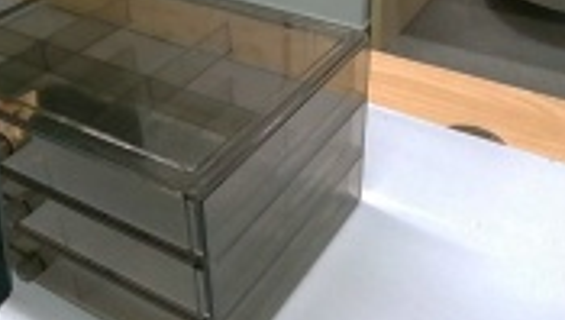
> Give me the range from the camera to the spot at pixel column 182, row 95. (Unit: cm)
37.8 cm
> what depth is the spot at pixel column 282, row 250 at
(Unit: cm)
30.8 cm
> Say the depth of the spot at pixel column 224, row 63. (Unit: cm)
36.0 cm
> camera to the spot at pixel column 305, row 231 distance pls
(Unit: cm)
32.4 cm
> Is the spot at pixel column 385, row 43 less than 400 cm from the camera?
Yes
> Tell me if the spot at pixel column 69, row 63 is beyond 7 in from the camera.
Yes
